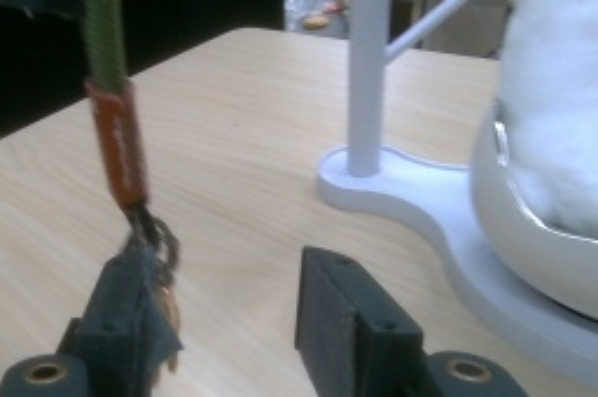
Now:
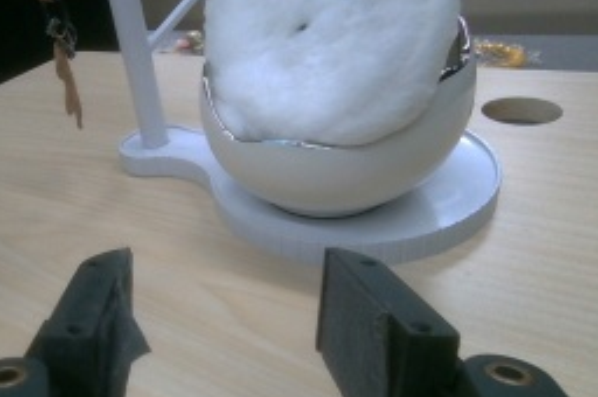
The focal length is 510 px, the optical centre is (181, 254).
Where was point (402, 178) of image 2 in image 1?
out of view
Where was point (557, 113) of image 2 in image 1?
out of view
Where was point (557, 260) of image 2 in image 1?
out of view
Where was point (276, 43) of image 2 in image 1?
out of view
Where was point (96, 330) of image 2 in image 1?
on the gripper
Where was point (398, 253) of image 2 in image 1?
out of view
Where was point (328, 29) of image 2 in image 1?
out of view
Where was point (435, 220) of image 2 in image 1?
out of view
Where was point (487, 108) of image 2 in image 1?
out of view
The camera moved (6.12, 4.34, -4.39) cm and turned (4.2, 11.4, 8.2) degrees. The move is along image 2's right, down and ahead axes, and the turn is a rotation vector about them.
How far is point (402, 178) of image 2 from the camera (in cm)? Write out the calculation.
Match in image 1: out of view, so can't triangulate
Depth by eye ≈ 23.2 cm
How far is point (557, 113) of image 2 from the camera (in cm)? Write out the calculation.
Match in image 1: out of view, so can't triangulate
Depth by eye ≈ 36.0 cm
